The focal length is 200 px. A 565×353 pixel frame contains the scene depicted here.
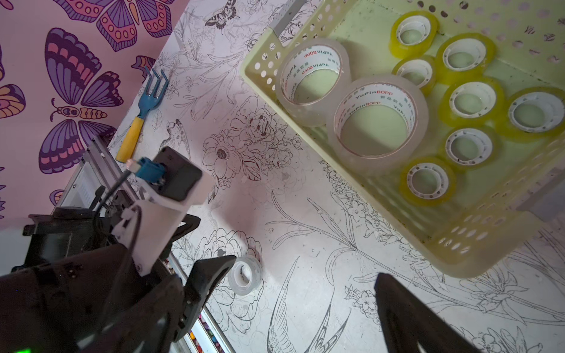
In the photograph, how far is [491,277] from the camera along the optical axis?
0.197 meters

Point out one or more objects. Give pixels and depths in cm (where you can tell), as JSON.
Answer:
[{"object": "storage box", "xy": [463, 244], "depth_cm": 16.0}, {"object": "garden fork", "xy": [141, 117], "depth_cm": 45.0}, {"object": "transparent tape", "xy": [432, 199]}]

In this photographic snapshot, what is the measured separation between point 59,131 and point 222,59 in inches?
17.79

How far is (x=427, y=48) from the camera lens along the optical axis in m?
0.248

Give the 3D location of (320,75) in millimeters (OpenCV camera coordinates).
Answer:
(56, -140, 299)

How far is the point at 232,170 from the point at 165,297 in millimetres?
262

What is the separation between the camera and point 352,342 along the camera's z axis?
0.232 metres

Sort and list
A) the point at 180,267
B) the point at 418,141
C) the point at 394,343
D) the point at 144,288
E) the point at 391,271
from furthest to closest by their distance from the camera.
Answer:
the point at 180,267 > the point at 391,271 > the point at 418,141 > the point at 144,288 > the point at 394,343

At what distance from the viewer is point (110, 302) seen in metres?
0.124

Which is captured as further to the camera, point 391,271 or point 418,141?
point 391,271

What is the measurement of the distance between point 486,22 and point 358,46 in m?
0.129

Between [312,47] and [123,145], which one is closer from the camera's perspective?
[312,47]

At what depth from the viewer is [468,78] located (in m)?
0.215

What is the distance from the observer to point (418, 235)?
22.1 centimetres

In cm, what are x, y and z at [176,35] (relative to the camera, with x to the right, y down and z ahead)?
(-25.1, -30.9, 46.5)

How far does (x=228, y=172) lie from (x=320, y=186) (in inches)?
6.20

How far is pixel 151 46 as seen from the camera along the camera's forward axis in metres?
0.522

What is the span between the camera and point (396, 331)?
0.278 feet
